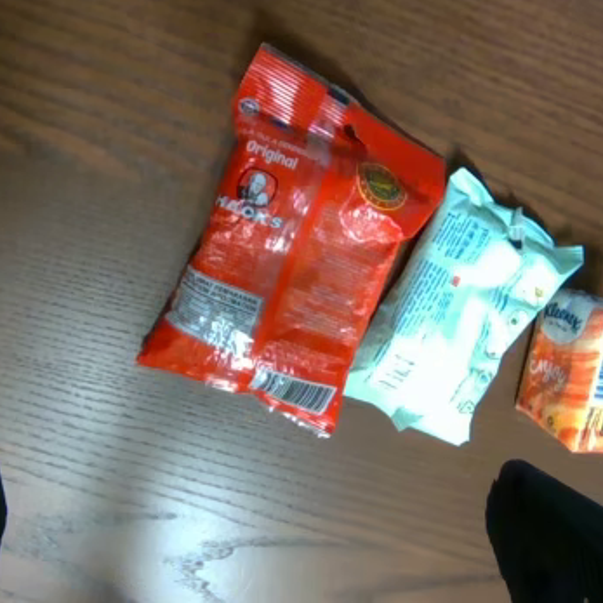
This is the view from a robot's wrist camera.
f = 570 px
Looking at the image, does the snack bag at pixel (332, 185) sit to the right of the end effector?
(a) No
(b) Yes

(b)

